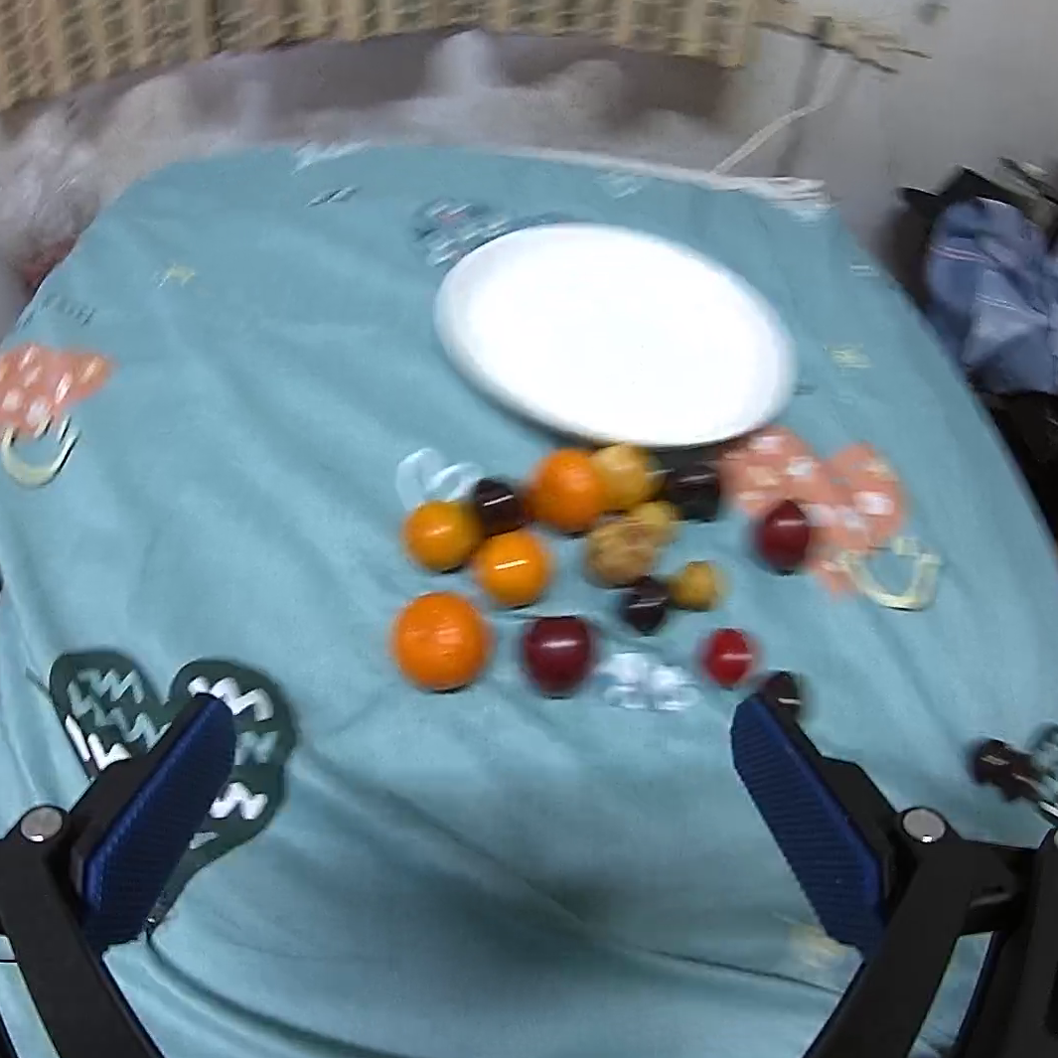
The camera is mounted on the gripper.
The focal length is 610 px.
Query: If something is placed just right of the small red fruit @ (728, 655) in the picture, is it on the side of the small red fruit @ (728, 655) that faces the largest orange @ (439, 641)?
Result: no
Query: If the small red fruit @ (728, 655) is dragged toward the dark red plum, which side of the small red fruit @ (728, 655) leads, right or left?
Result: left
